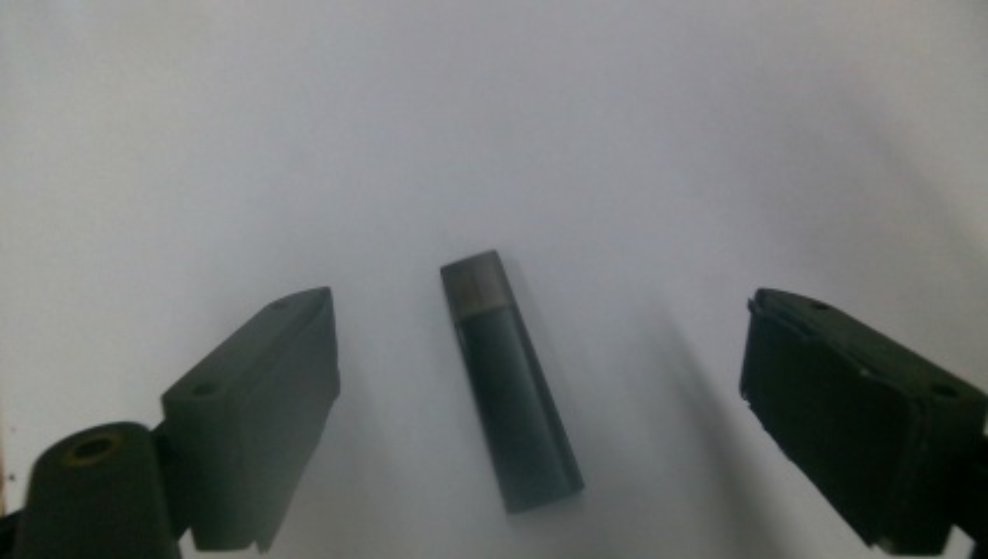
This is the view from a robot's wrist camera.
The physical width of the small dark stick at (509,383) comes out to 1.8 centimetres.
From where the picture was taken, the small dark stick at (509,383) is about 12.2 centimetres away.
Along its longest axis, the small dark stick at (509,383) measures 6.3 centimetres.
